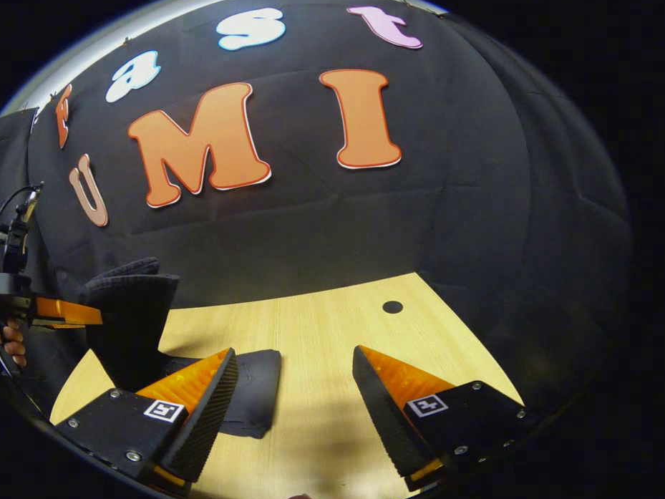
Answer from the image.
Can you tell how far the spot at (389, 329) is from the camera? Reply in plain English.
In this image, the depth of the spot at (389, 329) is roughly 52.0 centimeters.
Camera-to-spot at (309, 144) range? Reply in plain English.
The range from the camera to the spot at (309, 144) is 47.4 centimeters.
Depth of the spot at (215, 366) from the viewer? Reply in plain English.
The z-distance from the camera to the spot at (215, 366) is 10.9 centimeters.
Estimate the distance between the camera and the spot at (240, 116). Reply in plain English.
The distance from the camera to the spot at (240, 116) comes out to 40.9 centimeters.
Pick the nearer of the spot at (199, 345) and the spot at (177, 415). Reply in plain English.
Of the spot at (177, 415) and the spot at (199, 345), the one nearer the lens is the spot at (177, 415).
